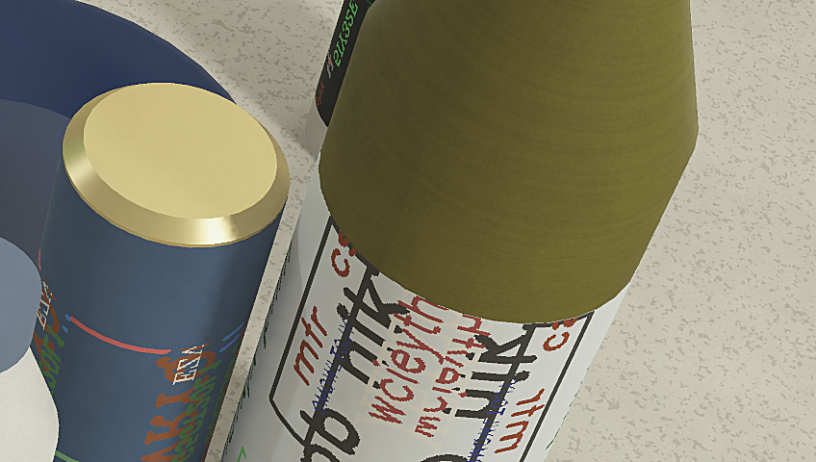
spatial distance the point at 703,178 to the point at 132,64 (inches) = 8.0
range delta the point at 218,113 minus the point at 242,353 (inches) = -5.2
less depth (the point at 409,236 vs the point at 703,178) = point at 409,236
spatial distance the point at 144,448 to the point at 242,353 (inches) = 4.4
